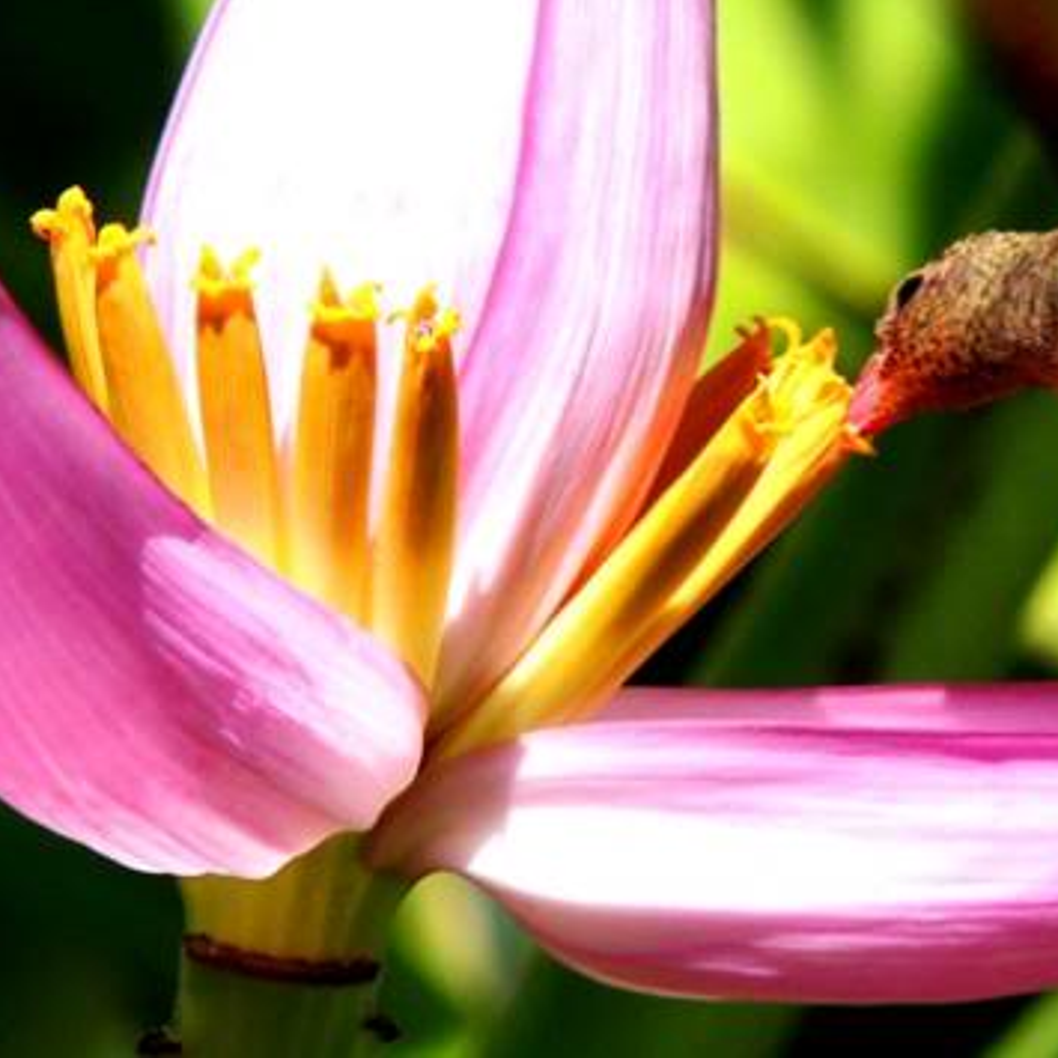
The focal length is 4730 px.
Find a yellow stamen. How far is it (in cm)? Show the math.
Position in the image: (678, 549)
Edges: (466, 749), (841, 379)
Apparent size = √((841 − 466)² + (749 − 379)²) = 527 px
True size ≈ 4.7 cm
Depth = focal length × true size ÷ apparent size = 4730 × 4.7 ÷ 527 = 42.2 cm
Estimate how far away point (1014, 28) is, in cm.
38.8
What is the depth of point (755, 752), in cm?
38.3
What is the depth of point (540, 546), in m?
0.42
